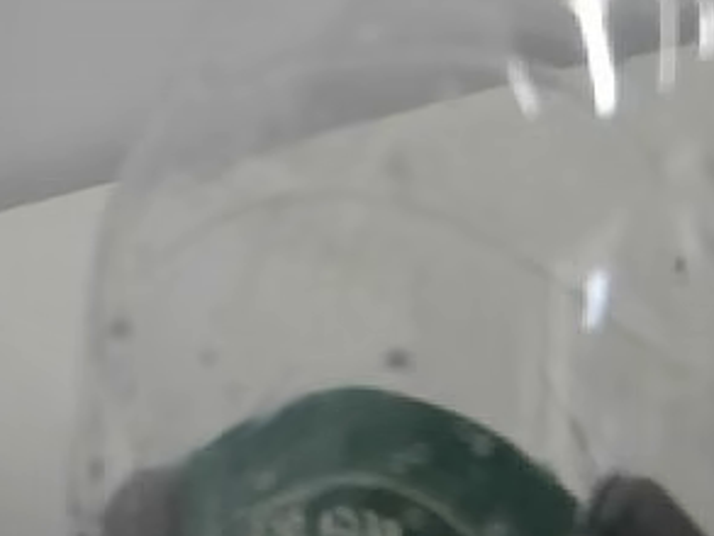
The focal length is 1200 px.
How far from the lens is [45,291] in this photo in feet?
0.871

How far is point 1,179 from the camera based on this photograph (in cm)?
30.4

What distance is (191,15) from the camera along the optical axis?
12.26 inches

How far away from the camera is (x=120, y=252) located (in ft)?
0.942

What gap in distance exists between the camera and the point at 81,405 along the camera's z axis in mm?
241

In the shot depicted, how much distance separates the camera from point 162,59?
314 millimetres

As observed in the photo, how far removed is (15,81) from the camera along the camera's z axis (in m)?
0.290
